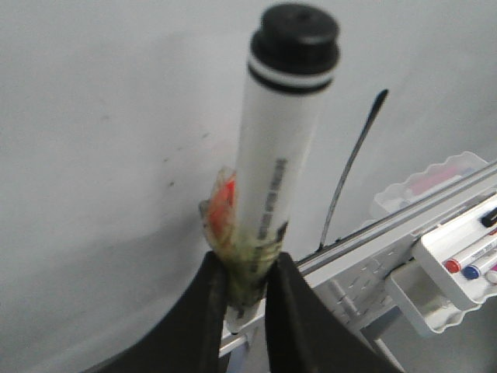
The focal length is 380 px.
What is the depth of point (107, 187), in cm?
11.1
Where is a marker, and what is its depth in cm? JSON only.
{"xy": [485, 244], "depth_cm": 47.0}
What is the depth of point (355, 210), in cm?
24.1
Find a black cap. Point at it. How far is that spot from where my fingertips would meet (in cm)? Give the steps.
Where the fingertips would meet: at (247, 279), depth ≈ 11.6 cm
Black cap: at (293, 40), depth ≈ 5.9 cm
Ahead = object depth - fingertip depth = 5.9 - 11.6 = -5.7 cm
Right of the fingertips ≈ 0.7 cm
Down from the fingertips ≈ -5.3 cm
Straight-line distance = √(ahead² + right² + down²) = √((-5.7)² + 0.7² + (-5.3)²) = 7.8 cm
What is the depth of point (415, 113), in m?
0.19
